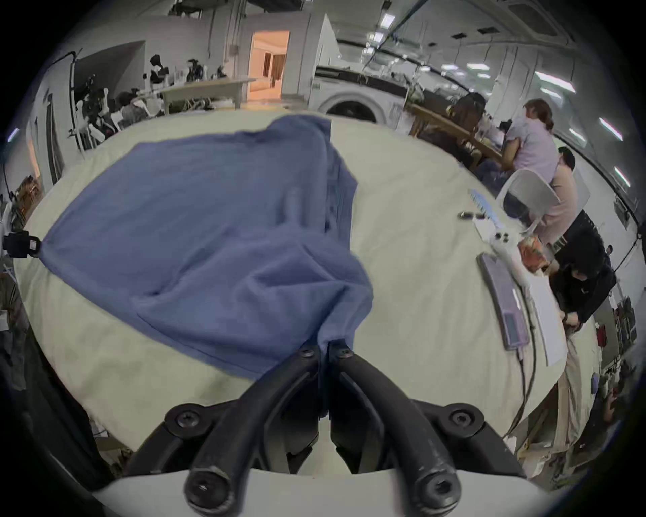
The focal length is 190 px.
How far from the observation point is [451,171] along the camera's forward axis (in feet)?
1.717

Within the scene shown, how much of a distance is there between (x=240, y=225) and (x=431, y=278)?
0.723 feet

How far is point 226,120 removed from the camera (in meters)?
0.514

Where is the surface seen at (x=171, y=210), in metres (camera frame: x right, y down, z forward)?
(-0.182, -0.058, 0.179)

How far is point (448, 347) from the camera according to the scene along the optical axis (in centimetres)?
15.1

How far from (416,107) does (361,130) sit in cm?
65.1

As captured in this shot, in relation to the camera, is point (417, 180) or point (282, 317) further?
point (417, 180)

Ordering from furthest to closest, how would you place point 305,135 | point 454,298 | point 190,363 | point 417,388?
point 305,135, point 454,298, point 417,388, point 190,363

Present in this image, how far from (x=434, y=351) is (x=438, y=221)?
0.219 m

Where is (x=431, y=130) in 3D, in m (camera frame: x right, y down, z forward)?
(1.131, -1.338, 1.488)

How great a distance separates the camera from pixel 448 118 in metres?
0.943

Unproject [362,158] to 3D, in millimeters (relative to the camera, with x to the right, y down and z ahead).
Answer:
(89, -221, 382)

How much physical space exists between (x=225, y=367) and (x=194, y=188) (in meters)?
0.226

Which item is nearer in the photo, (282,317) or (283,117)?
(282,317)

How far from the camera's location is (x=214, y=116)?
22.77 inches

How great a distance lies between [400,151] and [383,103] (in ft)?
2.388

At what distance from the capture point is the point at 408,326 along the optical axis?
0.162 meters

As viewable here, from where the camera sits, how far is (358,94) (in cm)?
85.4

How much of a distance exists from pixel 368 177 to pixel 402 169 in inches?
5.44

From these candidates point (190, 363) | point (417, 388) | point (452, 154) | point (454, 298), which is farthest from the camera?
point (452, 154)

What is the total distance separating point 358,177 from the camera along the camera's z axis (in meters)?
0.317

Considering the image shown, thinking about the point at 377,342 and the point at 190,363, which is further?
the point at 377,342

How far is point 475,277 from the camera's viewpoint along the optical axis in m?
0.218
